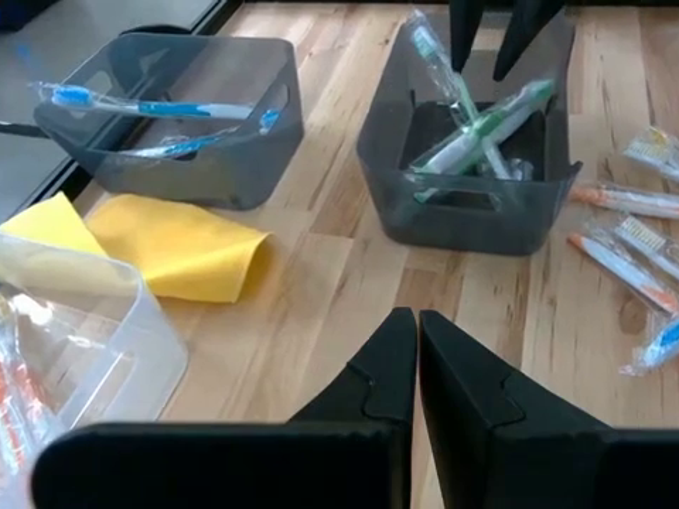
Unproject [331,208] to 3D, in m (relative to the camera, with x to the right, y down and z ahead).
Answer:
(-0.006, -0.038, 0.384)

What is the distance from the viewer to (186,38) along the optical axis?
0.45 m

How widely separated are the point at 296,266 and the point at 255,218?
6.7cm

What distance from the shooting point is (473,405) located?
0.204ft

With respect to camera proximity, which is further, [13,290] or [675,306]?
[13,290]

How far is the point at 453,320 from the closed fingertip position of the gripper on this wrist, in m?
0.20

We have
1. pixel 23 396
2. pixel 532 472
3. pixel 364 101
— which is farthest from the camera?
pixel 364 101

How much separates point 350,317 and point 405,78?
0.23 metres

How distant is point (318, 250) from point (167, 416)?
15.4cm

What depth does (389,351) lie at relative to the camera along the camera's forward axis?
8.0cm

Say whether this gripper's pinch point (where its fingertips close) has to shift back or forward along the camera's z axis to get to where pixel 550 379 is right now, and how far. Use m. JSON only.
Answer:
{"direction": "forward", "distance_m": 0.157}

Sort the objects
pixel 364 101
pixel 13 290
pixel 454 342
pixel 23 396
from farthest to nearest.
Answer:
pixel 364 101 > pixel 13 290 > pixel 23 396 > pixel 454 342

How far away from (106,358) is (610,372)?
28.5cm

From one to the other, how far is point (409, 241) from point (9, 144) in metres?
2.30

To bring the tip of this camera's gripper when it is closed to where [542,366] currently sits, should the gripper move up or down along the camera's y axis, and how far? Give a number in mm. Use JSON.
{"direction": "down", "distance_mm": 49}

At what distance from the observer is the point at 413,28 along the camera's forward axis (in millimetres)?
390

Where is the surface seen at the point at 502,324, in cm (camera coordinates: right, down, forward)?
(10.7, 4.6, 29.3)

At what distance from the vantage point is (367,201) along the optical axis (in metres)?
0.38

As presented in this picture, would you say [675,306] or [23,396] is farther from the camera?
[23,396]

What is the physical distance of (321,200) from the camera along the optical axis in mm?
392

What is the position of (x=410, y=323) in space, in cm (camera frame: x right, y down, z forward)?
(1.5, 1.4, 9.4)

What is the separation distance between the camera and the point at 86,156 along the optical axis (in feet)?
1.34

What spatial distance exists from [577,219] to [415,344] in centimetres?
29.9

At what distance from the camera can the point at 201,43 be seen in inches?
17.40

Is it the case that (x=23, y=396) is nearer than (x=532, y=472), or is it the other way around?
(x=532, y=472)

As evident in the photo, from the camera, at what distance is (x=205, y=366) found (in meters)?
0.31

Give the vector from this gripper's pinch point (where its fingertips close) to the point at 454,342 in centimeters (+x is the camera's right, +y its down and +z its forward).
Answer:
(0.3, -0.4, -2.5)
